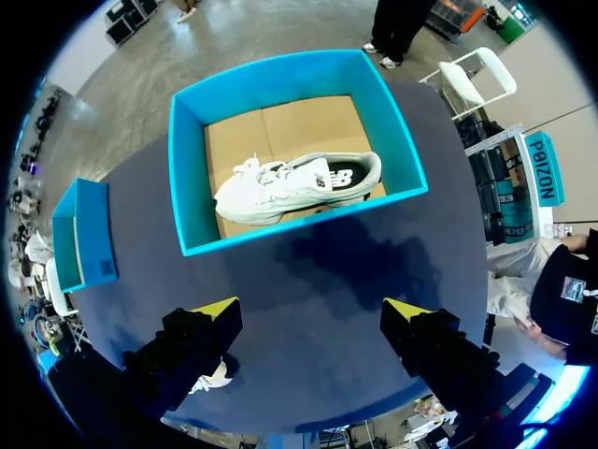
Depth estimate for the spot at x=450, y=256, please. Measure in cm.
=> 40.3 centimeters
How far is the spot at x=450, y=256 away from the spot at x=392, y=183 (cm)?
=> 25.4 centimeters
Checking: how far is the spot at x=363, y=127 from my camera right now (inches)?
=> 15.1 inches
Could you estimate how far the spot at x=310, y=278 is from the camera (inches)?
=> 15.1 inches
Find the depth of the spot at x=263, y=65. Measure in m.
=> 0.250 meters
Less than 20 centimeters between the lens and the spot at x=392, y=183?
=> no
